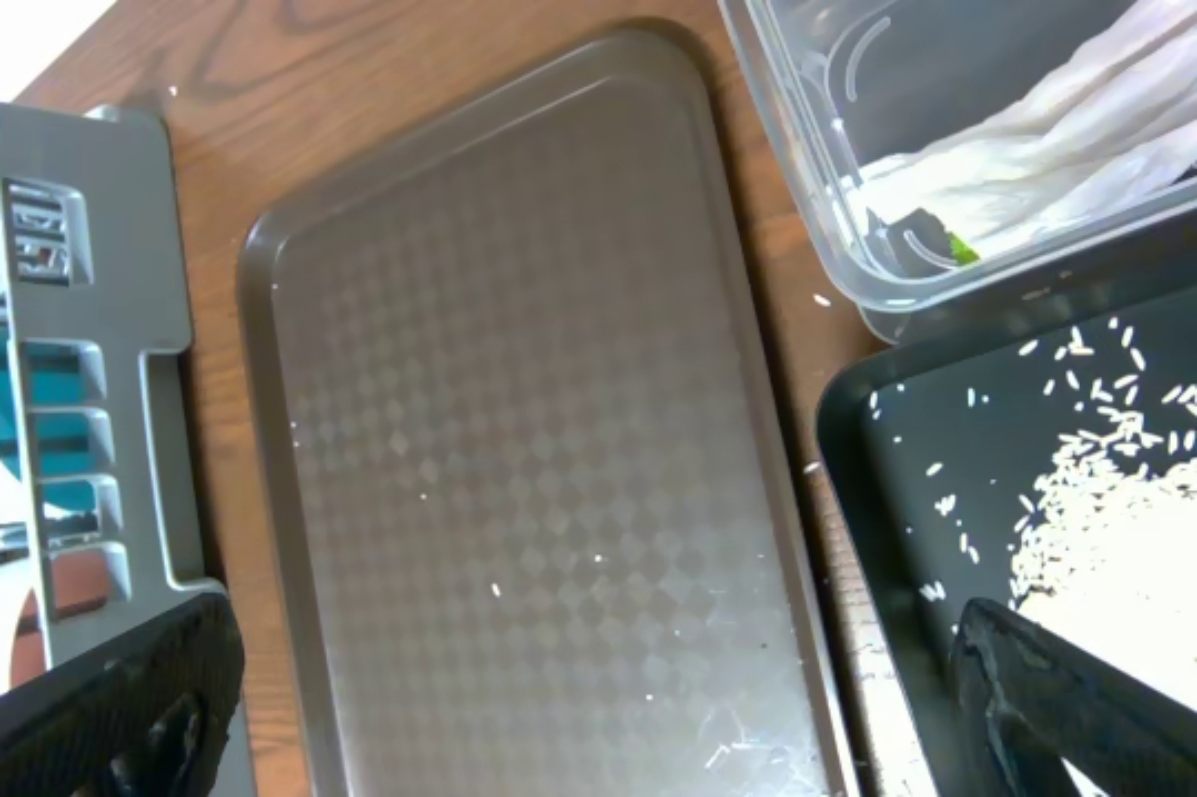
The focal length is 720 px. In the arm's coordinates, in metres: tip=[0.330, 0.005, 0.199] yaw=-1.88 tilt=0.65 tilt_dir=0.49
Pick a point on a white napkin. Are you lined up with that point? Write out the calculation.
White napkin: at (1127, 101)
Spot straight below the gripper: (826, 503)
Gap right in the picture: about 0.083 m
Gap up in the picture: about 0.121 m
Picture right, in the arm's axes = (cos(yaw), sin(yaw)) = (cos(-1.88), sin(-1.88)) = (-0.304, -0.953)
Picture up, in the arm's axes = (-sin(yaw), cos(yaw)) = (0.953, -0.304)
Move = gap right * picture right + gap up * picture up = 0.083 * (-0.304, -0.953) + 0.121 * (0.953, -0.304) = (0.090, -0.116) m
Target = tip + move = (0.330, 0.005) + (0.090, -0.116) = (0.420, -0.111) m
Length of the move = sqrt(0.090^2 + (-0.116)^2) = 0.147 m
Lined up (within 0.02 m)? 0.147 >= 0.02, so no
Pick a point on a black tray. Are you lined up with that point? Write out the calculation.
Black tray: at (891, 436)
Spot straight below the gripper: (826, 503)
Gap right in the picture: about 0.017 m
Gap up in the picture: about 0.021 m
Picture right, in the arm's axes = (cos(yaw), sin(yaw)) = (cos(-1.88), sin(-1.88)) = (-0.304, -0.953)
Picture up, in the arm's axes = (-sin(yaw), cos(yaw)) = (0.953, -0.304)
Move = gap right * picture right + gap up * picture up = 0.017 * (-0.304, -0.953) + 0.021 * (0.953, -0.304) = (0.015, -0.023) m
Target = tip + move = (0.330, 0.005) + (0.015, -0.023) = (0.345, -0.018) m
Length of the move = sqrt(0.015^2 + (-0.023)^2) = 0.027 m
Lined up (within 0.02 m)? 0.027 >= 0.02, so no
